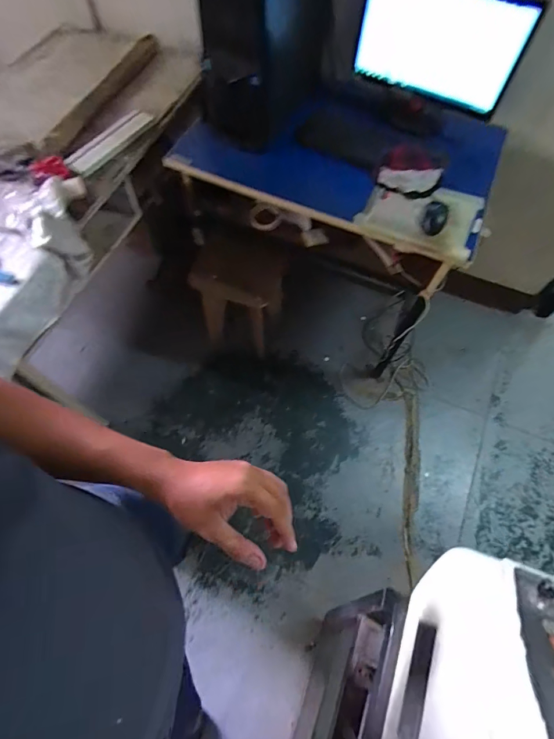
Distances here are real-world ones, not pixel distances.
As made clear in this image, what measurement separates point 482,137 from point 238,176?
737 millimetres

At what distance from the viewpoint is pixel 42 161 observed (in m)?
1.10

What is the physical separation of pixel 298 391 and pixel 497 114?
3.833 feet

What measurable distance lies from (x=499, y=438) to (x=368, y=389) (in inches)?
23.11

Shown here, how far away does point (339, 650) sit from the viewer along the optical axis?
3.998 ft

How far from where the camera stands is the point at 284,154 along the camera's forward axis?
1.24 metres

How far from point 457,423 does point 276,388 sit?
798mm

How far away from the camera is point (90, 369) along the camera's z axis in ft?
6.16

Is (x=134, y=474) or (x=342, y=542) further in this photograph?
(x=342, y=542)

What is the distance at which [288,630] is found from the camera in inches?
51.76

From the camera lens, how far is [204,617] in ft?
4.35

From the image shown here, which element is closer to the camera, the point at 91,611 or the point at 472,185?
the point at 91,611

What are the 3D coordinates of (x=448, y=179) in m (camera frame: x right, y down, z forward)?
(0.479, -0.531, 1.084)

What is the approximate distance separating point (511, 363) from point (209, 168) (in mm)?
1595

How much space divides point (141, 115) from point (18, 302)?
28.84 inches

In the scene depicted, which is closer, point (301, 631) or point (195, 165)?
point (195, 165)

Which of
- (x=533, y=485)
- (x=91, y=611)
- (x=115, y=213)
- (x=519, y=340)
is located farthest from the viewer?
(x=519, y=340)

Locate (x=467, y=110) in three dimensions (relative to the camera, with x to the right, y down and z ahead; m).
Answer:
(0.569, -0.772, 1.158)

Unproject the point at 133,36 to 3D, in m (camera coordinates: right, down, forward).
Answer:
(-0.536, -1.246, 1.454)

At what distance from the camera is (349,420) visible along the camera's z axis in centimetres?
166.8

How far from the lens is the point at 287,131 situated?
48.74 inches

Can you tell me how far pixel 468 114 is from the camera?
1.20m

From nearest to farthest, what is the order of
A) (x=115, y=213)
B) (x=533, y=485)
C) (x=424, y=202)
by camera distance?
(x=424, y=202), (x=115, y=213), (x=533, y=485)
